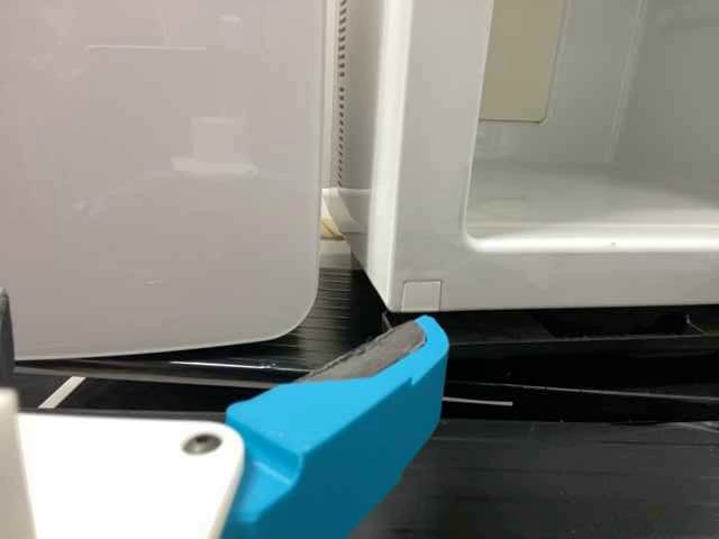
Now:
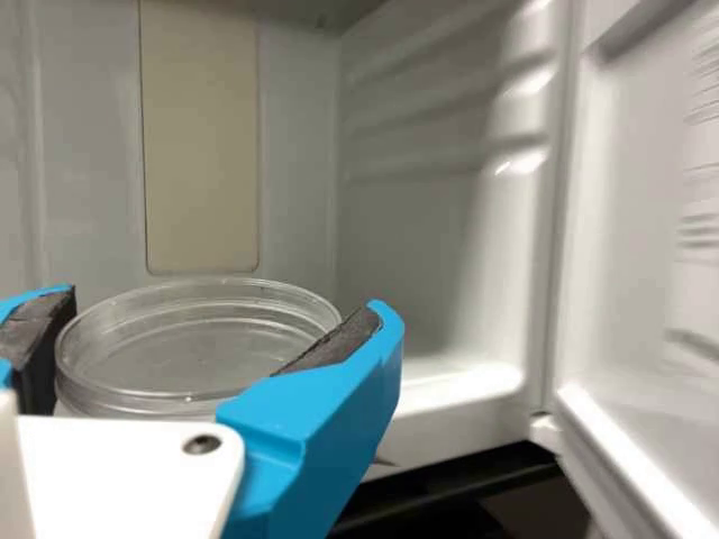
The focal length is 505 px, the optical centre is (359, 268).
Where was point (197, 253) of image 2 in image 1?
[496, 100]
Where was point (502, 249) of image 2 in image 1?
out of view
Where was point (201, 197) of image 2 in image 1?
[510, 41]
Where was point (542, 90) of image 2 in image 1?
out of view
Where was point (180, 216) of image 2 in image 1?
[489, 61]
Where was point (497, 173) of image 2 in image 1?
out of view
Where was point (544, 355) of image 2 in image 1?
out of view
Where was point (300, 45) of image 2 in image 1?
out of view
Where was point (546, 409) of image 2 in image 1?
out of view
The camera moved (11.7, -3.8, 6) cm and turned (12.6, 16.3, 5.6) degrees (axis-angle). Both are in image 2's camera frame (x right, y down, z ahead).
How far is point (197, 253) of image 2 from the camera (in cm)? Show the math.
Match in image 1: (496, 100)
Lens distortion: small
Without the rotation = (496, 100) rotated by (-12.6, -16.3, -5.6) degrees = (336, 216)
Shift in x = 336 − 197 = 139 px
Pixels from centre = 336 − 359 = -23 px
Depth = (focal length × move right − pixels from centre × move ahead) ÷ shift = (505 × 11.7 − (-23) × 6) ÷ 139 = (5908.5 − (-138)) ÷ 139 = 6046.5 ÷ 139 = 43.5 cm
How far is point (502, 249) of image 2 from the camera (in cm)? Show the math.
Match in image 1: out of view, so can't triangulate
Depth by eye ≈ 30.4 cm
